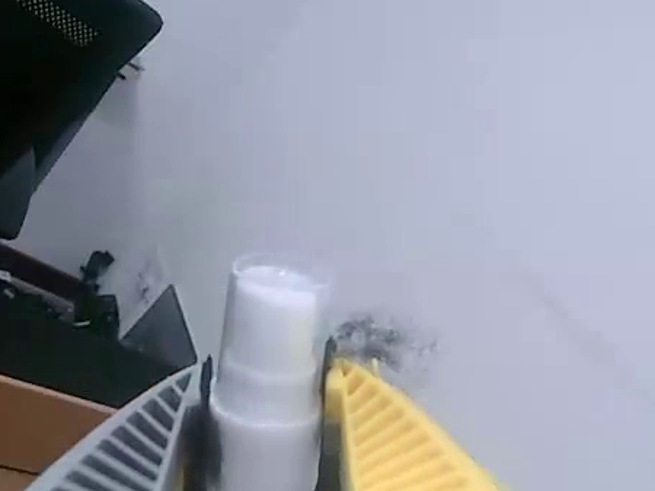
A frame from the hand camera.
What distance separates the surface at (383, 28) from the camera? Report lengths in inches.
Approximately 44.1 in
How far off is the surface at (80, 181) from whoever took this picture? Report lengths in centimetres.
Approximately 145.9 cm
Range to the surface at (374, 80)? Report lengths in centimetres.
Approximately 109.1 cm
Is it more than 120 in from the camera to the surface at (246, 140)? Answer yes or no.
No
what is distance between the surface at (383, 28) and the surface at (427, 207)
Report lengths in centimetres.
Approximately 35.9 cm
